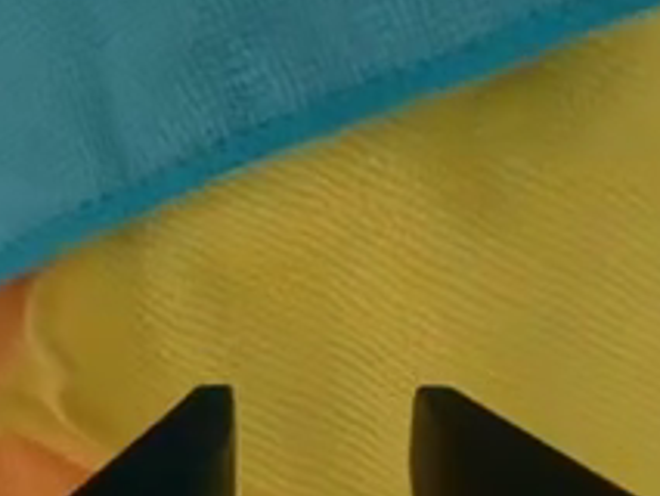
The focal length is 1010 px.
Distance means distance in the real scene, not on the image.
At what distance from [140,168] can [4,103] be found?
24 mm

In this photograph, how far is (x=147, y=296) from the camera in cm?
15.0

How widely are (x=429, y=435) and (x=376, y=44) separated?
0.065 m

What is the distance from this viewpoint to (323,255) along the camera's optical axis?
152 mm

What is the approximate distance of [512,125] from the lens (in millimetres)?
154

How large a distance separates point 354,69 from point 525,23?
0.024 m

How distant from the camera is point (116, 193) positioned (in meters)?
0.148

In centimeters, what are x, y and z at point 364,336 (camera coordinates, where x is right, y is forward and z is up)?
(0.5, 15.4, -1.4)

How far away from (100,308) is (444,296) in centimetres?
5.3

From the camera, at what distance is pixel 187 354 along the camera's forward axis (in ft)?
0.494

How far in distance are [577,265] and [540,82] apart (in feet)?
0.095

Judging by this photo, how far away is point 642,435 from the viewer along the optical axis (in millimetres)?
165

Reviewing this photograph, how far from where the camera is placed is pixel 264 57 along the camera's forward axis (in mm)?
143

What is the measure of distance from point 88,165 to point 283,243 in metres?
0.032

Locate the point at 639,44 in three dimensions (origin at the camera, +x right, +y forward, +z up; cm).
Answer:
(4.6, 15.5, 3.0)

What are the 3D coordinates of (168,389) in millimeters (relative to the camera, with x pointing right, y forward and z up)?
(-25, 151, -21)

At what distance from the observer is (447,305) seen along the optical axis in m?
0.156

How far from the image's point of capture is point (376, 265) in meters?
0.153
